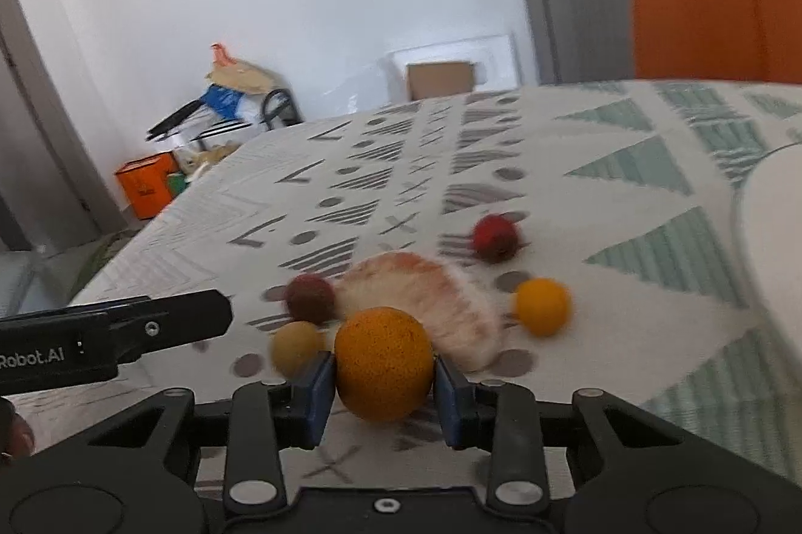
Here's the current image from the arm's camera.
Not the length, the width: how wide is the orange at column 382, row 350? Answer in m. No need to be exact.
Just about 0.03 m.
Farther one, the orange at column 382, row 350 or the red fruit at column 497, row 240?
The red fruit sits farther back.
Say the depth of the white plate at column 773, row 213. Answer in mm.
That's 145 mm.
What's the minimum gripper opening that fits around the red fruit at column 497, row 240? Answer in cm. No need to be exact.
About 2 cm, judging by the image.
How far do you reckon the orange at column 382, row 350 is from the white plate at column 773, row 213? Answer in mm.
That's roughly 179 mm.
